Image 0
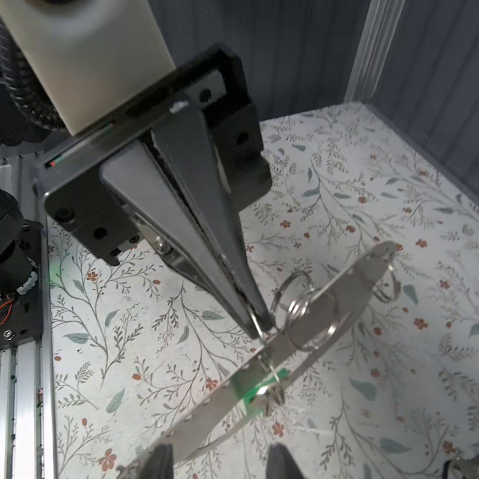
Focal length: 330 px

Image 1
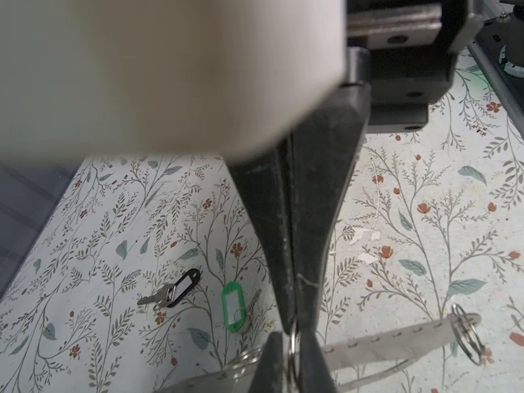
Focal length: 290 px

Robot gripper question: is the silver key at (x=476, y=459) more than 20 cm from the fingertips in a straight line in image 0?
Yes.
